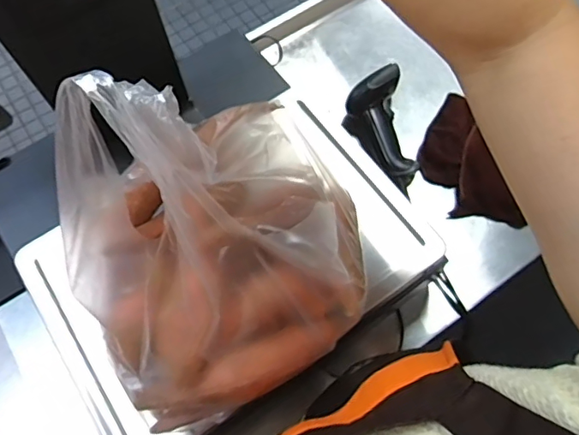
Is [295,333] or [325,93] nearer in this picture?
[295,333]

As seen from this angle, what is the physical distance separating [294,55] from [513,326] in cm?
52.5

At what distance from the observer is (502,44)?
277mm

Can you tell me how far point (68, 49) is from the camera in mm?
431

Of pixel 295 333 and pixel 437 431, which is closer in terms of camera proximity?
pixel 437 431

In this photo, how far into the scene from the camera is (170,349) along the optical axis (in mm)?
345

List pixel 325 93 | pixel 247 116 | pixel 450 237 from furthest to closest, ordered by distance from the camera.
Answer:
pixel 325 93 → pixel 450 237 → pixel 247 116

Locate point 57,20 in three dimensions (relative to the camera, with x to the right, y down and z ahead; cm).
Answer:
(-19.3, -16.4, 41.0)

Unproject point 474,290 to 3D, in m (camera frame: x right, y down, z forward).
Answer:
(0.232, 0.092, 0.620)

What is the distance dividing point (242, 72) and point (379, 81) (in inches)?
7.68

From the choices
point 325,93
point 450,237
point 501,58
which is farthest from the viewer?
point 325,93

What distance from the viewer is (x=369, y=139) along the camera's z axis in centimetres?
71.8

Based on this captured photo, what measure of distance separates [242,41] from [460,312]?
474 millimetres

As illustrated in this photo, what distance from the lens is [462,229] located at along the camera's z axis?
66.0 centimetres

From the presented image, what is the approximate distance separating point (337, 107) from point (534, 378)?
587 millimetres

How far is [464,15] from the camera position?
0.912 feet

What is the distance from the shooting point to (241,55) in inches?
27.86

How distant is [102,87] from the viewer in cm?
23.7

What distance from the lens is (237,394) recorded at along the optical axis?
37.3 cm

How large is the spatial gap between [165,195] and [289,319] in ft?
0.476

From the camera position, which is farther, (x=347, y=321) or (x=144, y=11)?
(x=144, y=11)

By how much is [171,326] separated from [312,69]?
1.868 ft

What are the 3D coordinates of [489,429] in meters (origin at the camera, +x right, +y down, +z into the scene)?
(0.105, 0.112, 0.259)
